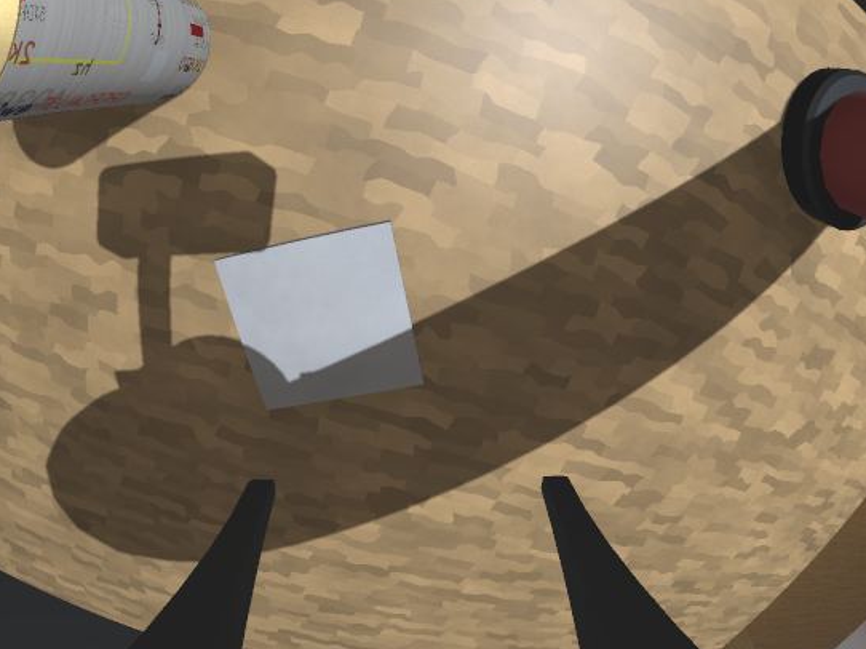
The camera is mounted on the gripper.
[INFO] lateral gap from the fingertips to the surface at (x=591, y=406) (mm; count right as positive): +103
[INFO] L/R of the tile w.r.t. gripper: left
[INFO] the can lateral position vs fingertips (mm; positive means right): -84
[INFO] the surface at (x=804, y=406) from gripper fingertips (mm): 317
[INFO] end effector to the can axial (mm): 9
